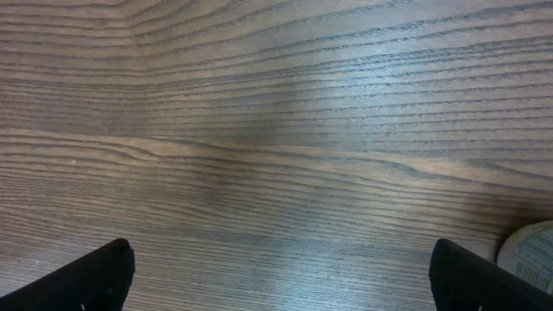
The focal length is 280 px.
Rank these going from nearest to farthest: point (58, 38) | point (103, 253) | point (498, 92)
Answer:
point (103, 253)
point (498, 92)
point (58, 38)

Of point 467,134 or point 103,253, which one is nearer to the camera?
point 103,253

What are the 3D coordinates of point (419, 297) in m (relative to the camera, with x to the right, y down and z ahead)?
(0.112, 0.111, 0.219)

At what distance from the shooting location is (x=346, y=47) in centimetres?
19.4

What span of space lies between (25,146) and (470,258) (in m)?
0.308

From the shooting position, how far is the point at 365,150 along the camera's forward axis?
20.5 cm

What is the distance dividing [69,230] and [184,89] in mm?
162

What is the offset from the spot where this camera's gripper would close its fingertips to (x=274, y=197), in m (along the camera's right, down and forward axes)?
(-0.001, -0.002, 0.122)

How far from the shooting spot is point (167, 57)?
0.208 m

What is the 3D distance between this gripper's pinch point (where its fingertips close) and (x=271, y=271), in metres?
0.146

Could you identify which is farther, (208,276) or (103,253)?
(208,276)

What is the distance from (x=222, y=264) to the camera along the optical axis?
23.1cm

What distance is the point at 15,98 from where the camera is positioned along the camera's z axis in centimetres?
22.5

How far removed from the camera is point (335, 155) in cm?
20.7

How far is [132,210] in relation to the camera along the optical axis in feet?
0.760

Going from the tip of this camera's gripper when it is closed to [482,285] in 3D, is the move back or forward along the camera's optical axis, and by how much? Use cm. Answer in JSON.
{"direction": "back", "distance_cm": 2.7}

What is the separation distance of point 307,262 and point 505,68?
0.644ft

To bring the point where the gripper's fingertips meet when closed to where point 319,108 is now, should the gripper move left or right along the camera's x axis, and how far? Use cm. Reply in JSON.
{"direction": "right", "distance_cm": 3.1}

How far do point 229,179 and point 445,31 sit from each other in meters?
0.184

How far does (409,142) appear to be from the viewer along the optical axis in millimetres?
200

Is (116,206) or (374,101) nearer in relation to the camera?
(374,101)

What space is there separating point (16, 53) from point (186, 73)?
0.455 feet

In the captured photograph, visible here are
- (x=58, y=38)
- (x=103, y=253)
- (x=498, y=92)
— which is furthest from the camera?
(x=58, y=38)

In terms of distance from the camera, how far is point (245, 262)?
9.01 inches

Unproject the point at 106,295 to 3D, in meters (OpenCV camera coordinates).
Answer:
(-0.050, 0.041, 0.081)

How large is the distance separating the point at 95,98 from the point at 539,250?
0.330 metres

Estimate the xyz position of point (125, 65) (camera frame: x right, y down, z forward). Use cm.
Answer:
(-11.5, -6.9, 21.2)
